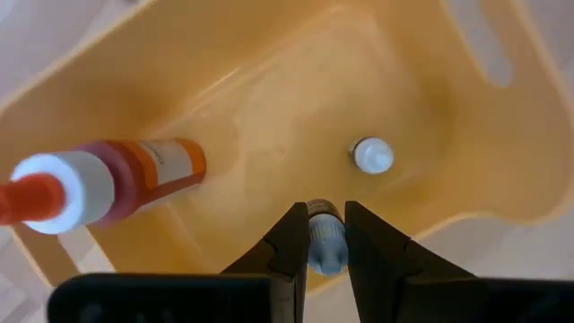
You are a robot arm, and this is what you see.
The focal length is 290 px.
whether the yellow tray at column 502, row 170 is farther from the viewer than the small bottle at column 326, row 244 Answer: Yes.
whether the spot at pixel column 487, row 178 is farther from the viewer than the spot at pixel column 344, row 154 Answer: No.
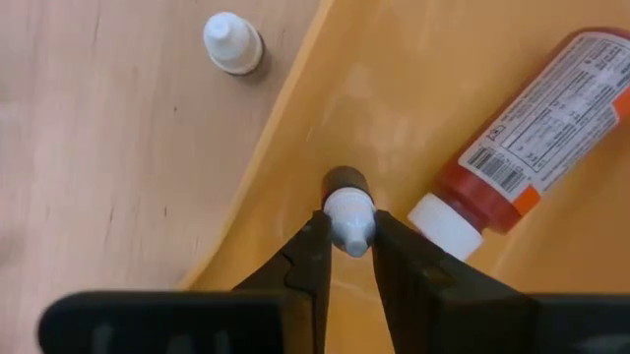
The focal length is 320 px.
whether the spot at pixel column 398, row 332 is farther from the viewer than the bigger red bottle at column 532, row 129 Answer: No.
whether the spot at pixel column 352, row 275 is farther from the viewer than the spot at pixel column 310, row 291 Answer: Yes.
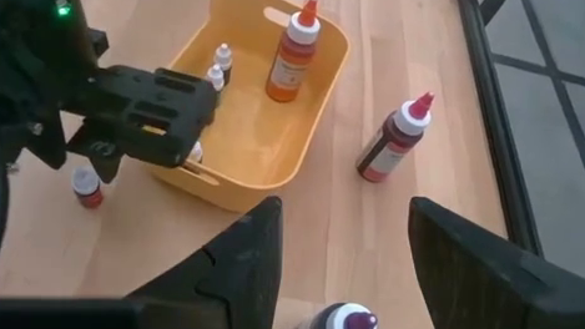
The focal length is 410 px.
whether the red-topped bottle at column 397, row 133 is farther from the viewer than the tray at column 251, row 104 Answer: No.
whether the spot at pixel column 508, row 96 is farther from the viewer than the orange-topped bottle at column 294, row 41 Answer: Yes.
